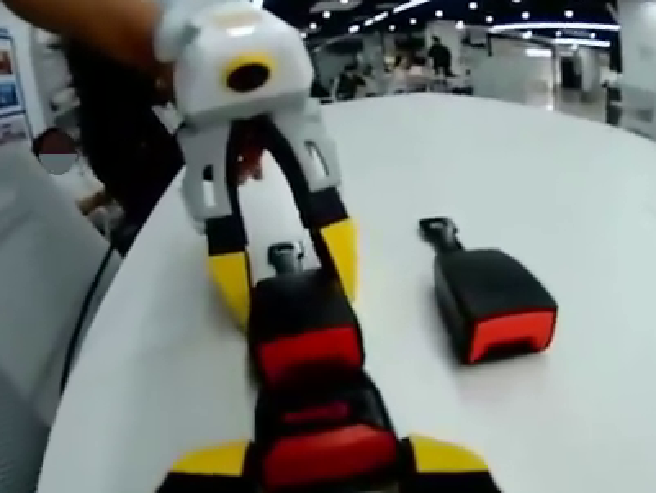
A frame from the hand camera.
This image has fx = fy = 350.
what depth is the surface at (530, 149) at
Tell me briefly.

Seen from the camera, the surface at (530, 149) lies at a depth of 0.465 meters.

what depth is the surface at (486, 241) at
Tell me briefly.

Seen from the camera, the surface at (486, 241) lies at a depth of 0.248 meters.

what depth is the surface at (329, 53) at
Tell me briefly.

Seen from the camera, the surface at (329, 53) lies at a depth of 5.184 meters.

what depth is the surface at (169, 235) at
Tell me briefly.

Seen from the camera, the surface at (169, 235) lies at a depth of 0.359 meters.

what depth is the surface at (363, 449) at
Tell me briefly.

Seen from the camera, the surface at (363, 449) lies at a depth of 0.096 meters.

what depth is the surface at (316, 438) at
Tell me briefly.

Seen from the camera, the surface at (316, 438) lies at a depth of 0.097 meters.

